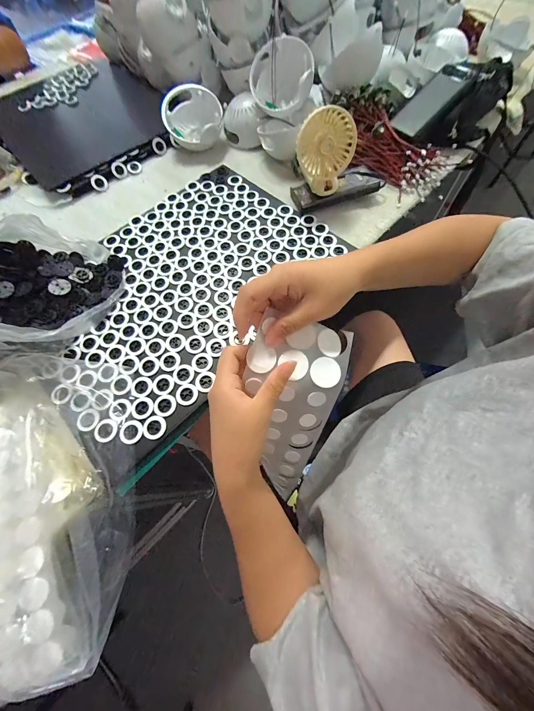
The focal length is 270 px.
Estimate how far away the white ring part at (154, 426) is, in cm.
33.7
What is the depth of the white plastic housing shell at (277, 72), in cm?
51.2
